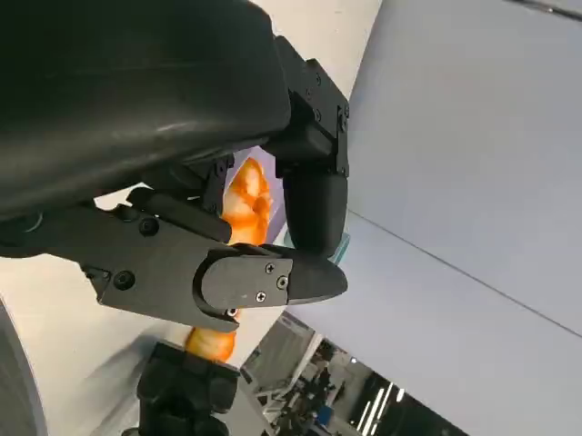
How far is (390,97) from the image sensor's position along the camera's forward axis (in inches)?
21.48

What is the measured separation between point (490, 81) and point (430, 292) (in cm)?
35.4

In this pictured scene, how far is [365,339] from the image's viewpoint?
2.502 ft

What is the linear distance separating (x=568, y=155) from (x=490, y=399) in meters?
0.46

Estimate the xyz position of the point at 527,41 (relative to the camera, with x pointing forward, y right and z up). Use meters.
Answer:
(0.427, 0.280, 0.216)

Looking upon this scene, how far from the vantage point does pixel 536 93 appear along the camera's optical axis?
44.2cm

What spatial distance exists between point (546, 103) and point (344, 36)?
0.877ft

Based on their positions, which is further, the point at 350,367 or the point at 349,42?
the point at 350,367

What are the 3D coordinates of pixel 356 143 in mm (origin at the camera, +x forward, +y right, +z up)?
(601, 101, 129)

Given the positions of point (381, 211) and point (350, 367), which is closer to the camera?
point (381, 211)

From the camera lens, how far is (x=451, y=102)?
1.635ft

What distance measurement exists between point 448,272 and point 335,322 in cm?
29.0

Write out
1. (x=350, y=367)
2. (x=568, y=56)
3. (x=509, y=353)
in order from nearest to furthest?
(x=568, y=56) < (x=509, y=353) < (x=350, y=367)

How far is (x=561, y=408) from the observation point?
586mm

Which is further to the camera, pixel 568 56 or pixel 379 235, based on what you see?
pixel 379 235

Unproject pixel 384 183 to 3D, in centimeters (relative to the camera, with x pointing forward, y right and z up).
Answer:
(60.1, 14.8, 6.1)

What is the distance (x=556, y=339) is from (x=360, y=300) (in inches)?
12.83

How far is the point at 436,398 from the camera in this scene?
2.375 ft

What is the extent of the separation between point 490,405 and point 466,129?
516mm

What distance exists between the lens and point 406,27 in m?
0.50

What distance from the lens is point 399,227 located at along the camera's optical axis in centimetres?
61.7

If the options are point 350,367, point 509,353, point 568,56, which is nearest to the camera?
point 568,56

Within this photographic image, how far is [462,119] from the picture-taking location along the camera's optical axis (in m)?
0.50
